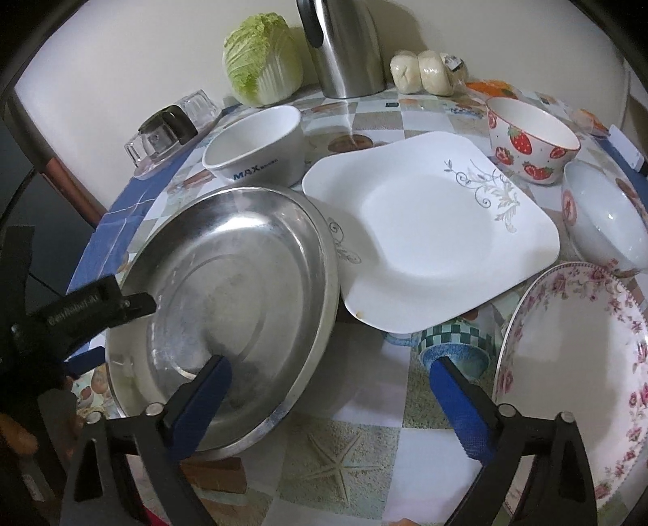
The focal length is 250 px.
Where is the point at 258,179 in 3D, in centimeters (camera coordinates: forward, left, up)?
(21.6, 6.6, 10.0)

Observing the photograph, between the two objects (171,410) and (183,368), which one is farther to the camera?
(183,368)

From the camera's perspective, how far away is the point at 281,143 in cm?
18.8

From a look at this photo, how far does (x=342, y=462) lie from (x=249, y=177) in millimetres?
239

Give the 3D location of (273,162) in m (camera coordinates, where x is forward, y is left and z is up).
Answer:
(0.204, 0.050, 0.112)

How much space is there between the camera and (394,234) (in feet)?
0.582

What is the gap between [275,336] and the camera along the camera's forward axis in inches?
6.53

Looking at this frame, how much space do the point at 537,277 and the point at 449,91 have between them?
35.9 cm

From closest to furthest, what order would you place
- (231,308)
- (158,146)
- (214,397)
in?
(214,397) → (231,308) → (158,146)

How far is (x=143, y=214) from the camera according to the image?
31.7cm

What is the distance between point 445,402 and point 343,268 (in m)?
0.094

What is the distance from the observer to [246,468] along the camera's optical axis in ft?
0.408

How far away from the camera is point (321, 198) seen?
0.187m

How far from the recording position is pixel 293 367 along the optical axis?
0.147 metres

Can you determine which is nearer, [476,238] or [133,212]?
[476,238]

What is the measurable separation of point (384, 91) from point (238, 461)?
0.541 m

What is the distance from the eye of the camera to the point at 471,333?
13.6cm

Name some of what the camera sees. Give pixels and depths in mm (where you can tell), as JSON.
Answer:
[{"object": "rose-patterned plate", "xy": [575, 384]}, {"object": "plain white bowl", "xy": [603, 227]}, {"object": "square white plate", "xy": [429, 239], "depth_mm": 169}, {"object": "white MAX bowl", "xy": [254, 146]}, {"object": "strawberry bowl", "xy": [530, 142]}, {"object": "cabbage", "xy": [263, 61]}]
